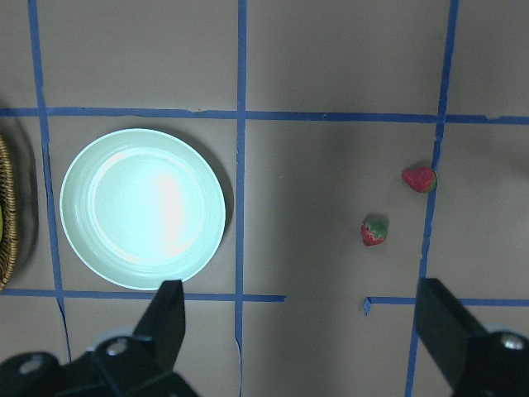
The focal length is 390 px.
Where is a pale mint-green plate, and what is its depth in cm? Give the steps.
Position in the image: (142, 204)
Edges: (64, 231), (219, 185)
Apparent size = √((219 − 64)² + (231 − 185)²) = 162 px
Real size ≈ 19.8 cm
Distance from the camera = focal length × real size ÷ apparent size = 390 × 19.8 ÷ 162 = 47.7 cm
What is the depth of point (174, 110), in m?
0.461
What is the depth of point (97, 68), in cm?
45.1
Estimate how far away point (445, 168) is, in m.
0.474
